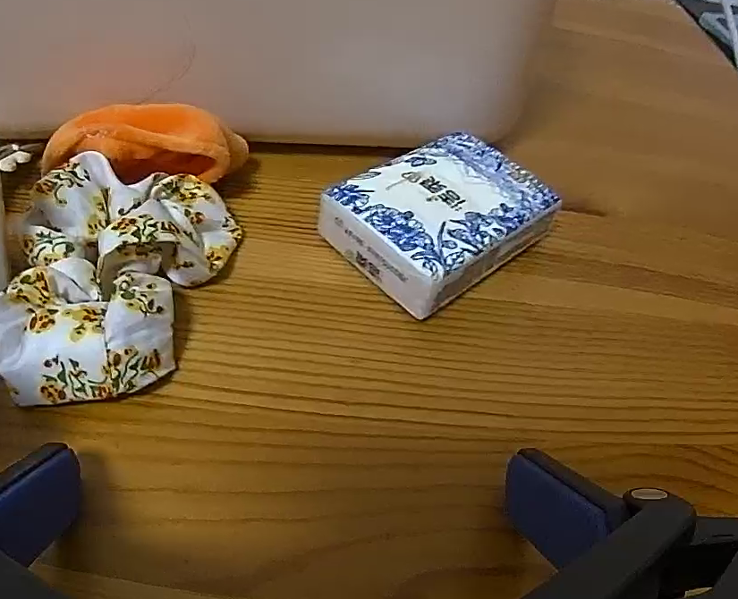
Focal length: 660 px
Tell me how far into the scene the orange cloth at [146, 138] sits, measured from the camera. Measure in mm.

191 mm

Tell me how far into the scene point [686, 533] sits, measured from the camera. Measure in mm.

82 mm

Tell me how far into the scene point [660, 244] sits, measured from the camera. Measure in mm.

232 mm

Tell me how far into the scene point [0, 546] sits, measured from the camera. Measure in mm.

88 mm

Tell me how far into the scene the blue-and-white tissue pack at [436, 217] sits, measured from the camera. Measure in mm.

190 mm

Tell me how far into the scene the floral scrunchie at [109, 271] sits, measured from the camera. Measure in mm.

167 mm

